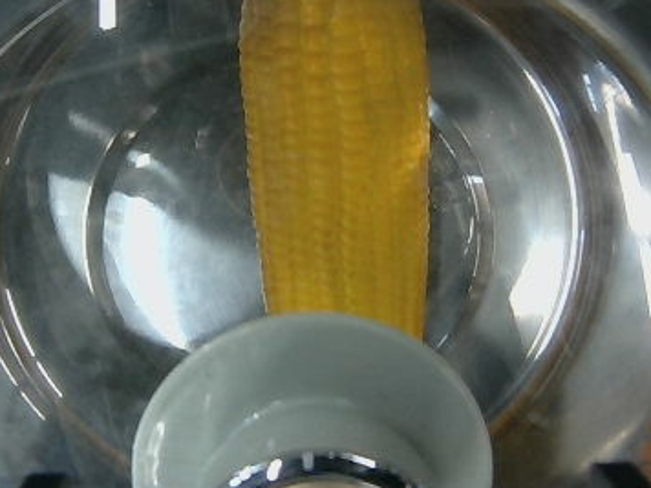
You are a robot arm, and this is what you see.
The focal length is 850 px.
### Need the closer of pixel <70, 355> and pixel <266, 382> to the camera. Reply in plain English.
In the comparison between pixel <70, 355> and pixel <266, 382>, the closer to the camera is pixel <266, 382>.

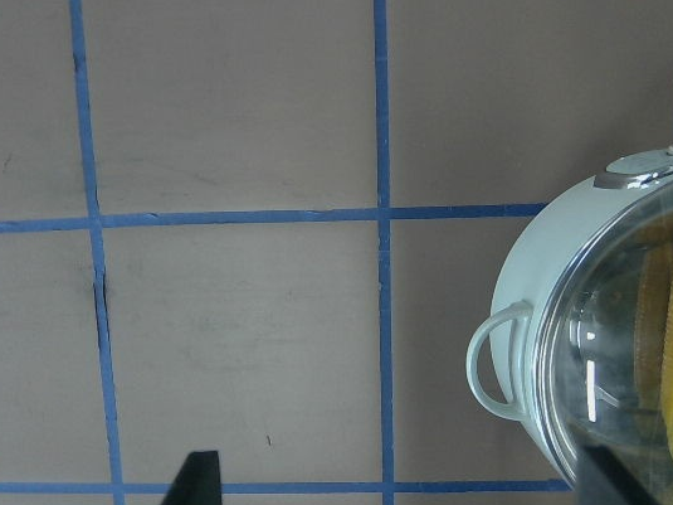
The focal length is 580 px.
### Need the closer of pixel <322, 232> and pixel <595, 472> to the camera. Reply in plain English.
In the comparison between pixel <322, 232> and pixel <595, 472>, the closer to the camera is pixel <595, 472>.

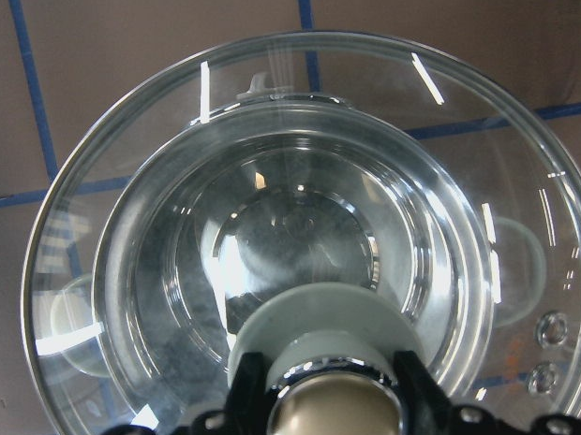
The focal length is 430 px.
### Need the closer of pixel <120, 323> and pixel <254, 287> to the camera. Reply in plain English.
In the comparison between pixel <120, 323> and pixel <254, 287>, the closer to the camera is pixel <120, 323>.

